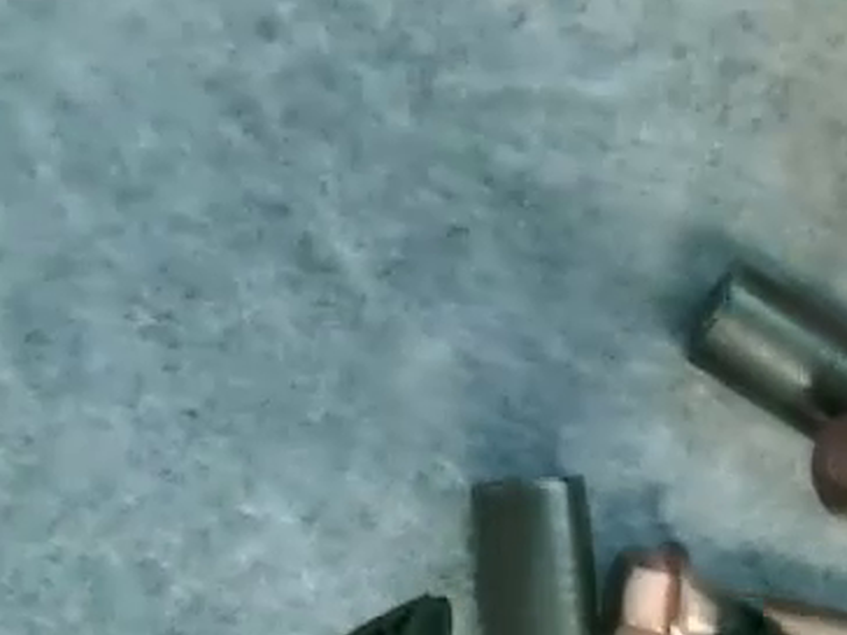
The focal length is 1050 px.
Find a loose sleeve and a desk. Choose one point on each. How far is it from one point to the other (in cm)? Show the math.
Loose sleeve: at (538, 591), depth ≈ 15.4 cm
Desk: at (110, 222), depth ≈ 16.3 cm
Gap across the image ≈ 8.7 cm
Depth gap = 16.3 − 15.4 = 0.9 cm
Straight-line distance = √(gap across the image² + depth gap²) = √(8.7² + 0.9²) = 8.7 cm
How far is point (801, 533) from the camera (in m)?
0.17
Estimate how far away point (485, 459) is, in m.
0.17
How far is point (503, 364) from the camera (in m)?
0.17
